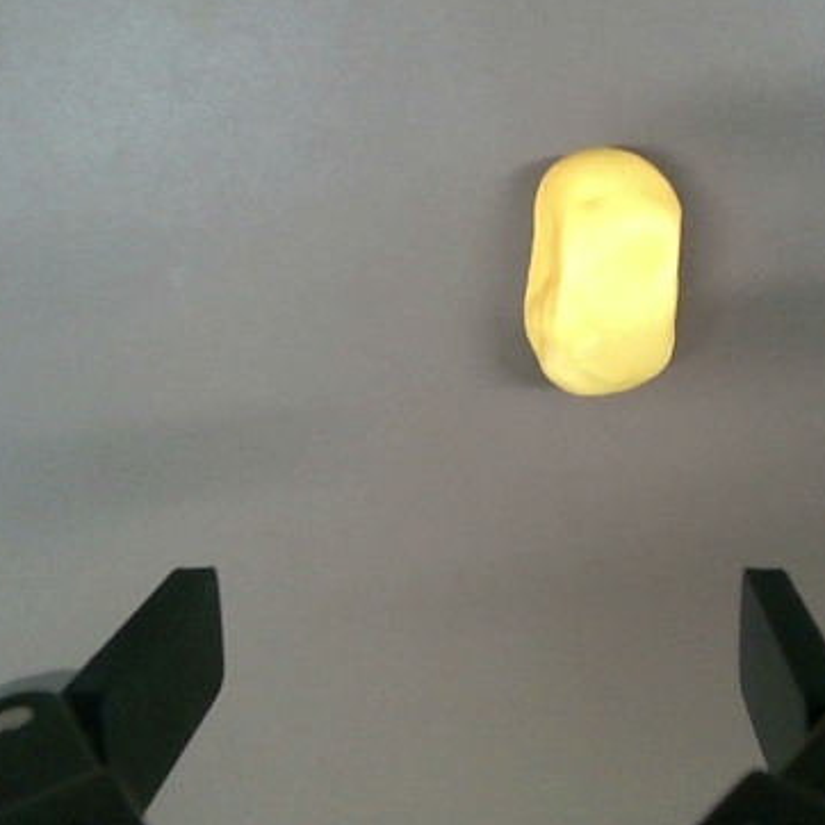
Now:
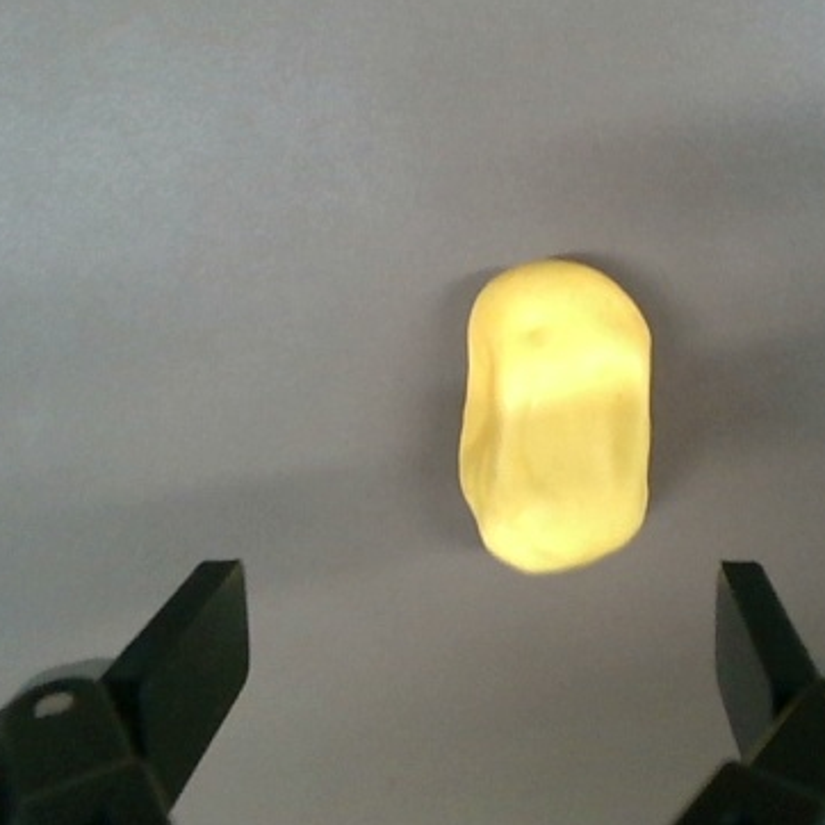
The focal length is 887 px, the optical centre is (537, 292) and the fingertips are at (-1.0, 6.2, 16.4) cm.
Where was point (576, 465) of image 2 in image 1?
[620, 306]
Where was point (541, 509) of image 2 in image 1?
[591, 341]
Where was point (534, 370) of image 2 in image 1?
[590, 230]
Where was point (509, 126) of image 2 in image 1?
[572, 39]
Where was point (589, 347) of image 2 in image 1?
[633, 214]
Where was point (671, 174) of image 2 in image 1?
[706, 94]
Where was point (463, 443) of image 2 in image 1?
[529, 290]
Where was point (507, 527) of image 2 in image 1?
[562, 356]
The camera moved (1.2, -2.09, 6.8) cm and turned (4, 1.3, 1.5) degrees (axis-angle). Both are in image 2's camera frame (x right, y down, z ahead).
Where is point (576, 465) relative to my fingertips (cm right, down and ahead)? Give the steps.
In image 1: (620, 306)
Lens distortion: small
With the camera's turn undone = (620, 306) rotated by (-4, -1.3, -1.5) degrees = (601, 366)
Disparity in y = 366 - 465 = -99 px
Pixels from centre = 366 - 292 = 74 px
Depth = (focal length * move down - pixels from centre * move ahead) / disparity = (887 * (-2.09) - 74 * 6.8) / (-99) = (-1853.83 - 503.2) / (-99) = -2357.03 / (-99) = 23.8 cm
Right of the camera = (x - centre x) * depth / focal length = (576 - 537) * 23.8 / 887 = 1.0 cm
Down from the camera = (y - centre y) * depth / focal length = (465 - 292) * 23.8 / 887 = 4.6 cm
Offset = (right, down, depth) - fingertips = (1.0, 4.6, 23.8) - (-1.0, 6.2, 16.4) = (2.0, -1.6, 7.4) cm
If I closed now, would that point be between the fingertips? no
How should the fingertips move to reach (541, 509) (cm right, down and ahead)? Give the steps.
In image 1: (591, 341)
Lens distortion: small
With the camera's turn undone = (591, 341) rotated by (-4, -1.3, -1.5) degrees = (573, 402)
Disparity in y = 402 - 509 = -107 px
Pixels from centre = 402 - 292 = 110 px
Depth = (focal length * move down - pixels from centre * move ahead) / disparity = (887 * (-2.09) - 110 * 6.8) / (-107) = (-1853.83 - 748) / (-107) = -2601.83 / (-107) = 24.3 cm
Right of the camera = (x - centre x) * depth / focal length = (541 - 537) * 24.3 / 887 = 0.1 cm
Down from the camera = (y - centre y) * depth / focal length = (509 - 292) * 24.3 / 887 = 5.9 cm
Offset = (right, down, depth) - fingertips = (0.1, 5.9, 24.3) - (-1.0, 6.2, 16.4) = (1.1, -0.3, 7.9) cm
If I closed now, would that point be between the fingertips? no
